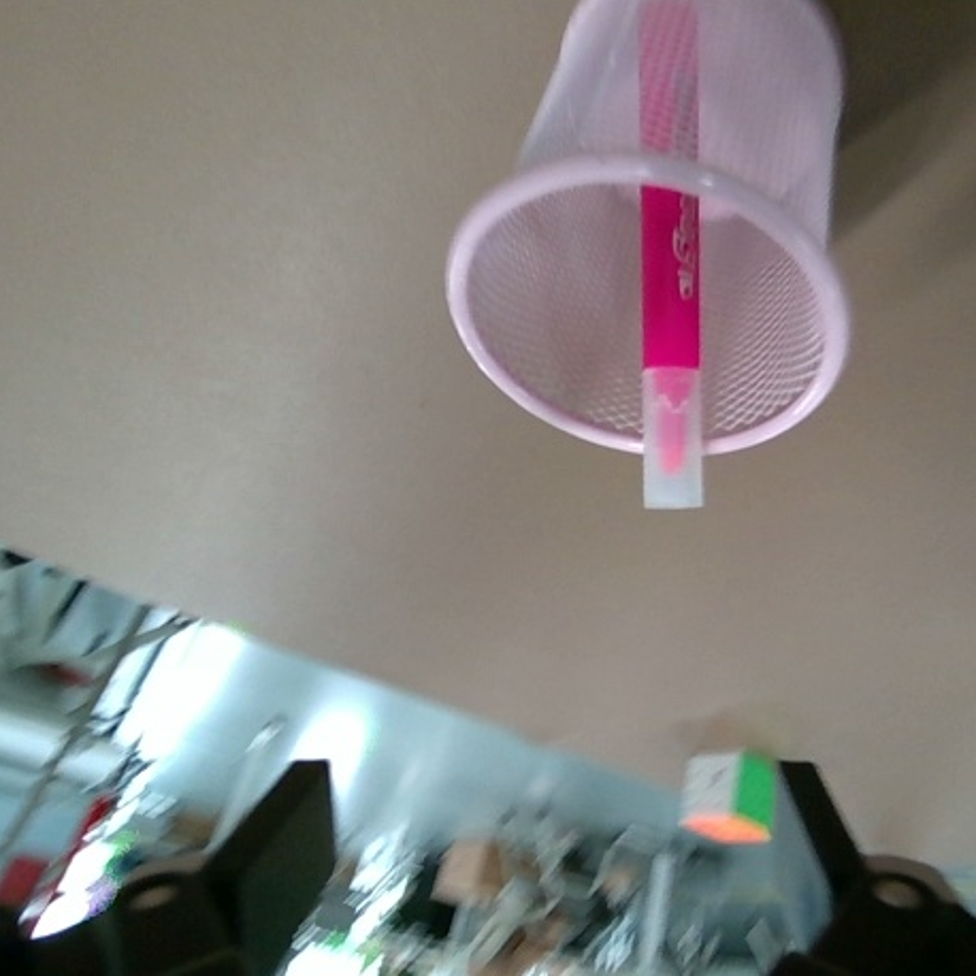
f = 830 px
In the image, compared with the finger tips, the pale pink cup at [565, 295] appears higher.
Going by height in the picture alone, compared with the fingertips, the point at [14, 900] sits lower.
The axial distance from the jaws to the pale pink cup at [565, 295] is 5.7 centimeters.
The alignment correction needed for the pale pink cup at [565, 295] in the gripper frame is 0.1 centimeters to the left and 10.3 centimeters up.
